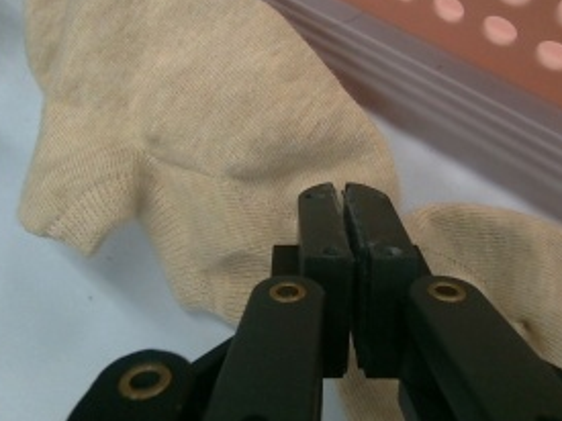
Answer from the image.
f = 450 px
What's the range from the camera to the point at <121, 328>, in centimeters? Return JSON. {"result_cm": 13.8}
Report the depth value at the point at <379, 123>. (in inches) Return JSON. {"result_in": 5.4}
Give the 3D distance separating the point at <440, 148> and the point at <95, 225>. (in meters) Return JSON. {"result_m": 0.100}
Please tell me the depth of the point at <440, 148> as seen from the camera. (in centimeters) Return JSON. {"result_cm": 13.0}
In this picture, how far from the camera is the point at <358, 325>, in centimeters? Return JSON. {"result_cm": 7.7}
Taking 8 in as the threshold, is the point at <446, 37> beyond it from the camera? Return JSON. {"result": false}
